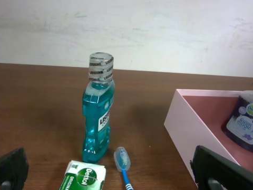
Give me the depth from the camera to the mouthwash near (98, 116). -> 231 millimeters
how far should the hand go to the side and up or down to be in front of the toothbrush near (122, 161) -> right 17 millimeters and down 141 millimeters
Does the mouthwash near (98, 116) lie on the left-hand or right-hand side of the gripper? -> left
